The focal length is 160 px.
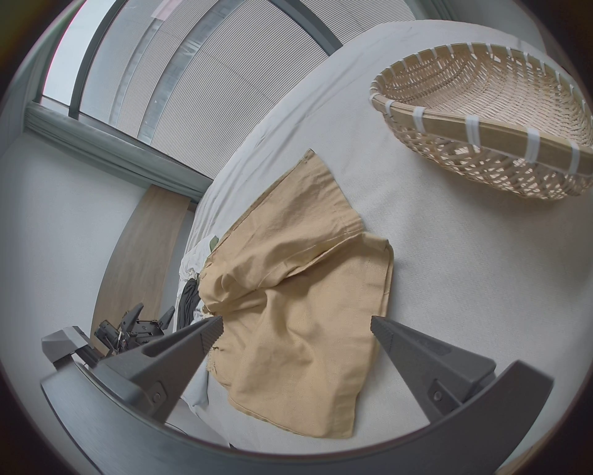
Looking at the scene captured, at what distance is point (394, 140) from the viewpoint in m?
0.178

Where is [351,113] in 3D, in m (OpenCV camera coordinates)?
(0.112, -0.254, 0.265)

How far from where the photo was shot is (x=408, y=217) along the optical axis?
142 millimetres

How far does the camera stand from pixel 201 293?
312 millimetres

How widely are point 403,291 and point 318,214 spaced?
0.144m

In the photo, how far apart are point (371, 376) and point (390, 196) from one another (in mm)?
190

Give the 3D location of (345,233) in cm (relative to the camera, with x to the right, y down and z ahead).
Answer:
(5.3, -0.5, 17.2)

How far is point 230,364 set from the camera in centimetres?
25.9

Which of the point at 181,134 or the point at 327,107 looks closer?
the point at 327,107

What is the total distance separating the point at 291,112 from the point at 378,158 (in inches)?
19.79

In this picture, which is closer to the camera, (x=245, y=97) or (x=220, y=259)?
(x=220, y=259)

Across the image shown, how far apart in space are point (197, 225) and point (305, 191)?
0.989 metres

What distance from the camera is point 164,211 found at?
1.043m

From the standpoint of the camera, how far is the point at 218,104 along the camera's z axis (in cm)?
83.5

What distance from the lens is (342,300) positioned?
0.153m

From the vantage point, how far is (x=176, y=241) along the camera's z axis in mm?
1066

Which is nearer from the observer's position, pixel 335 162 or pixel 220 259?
pixel 335 162

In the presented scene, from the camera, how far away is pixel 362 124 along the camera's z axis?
0.766ft

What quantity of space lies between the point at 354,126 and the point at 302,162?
0.395 ft

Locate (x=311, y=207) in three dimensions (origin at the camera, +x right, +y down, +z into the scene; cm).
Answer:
(2.2, -4.5, 23.2)

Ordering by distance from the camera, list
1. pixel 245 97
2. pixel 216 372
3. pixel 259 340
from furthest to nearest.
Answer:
pixel 245 97 > pixel 216 372 > pixel 259 340

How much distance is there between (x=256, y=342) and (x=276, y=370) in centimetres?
3.9

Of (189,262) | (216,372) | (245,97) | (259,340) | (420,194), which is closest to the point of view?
(420,194)
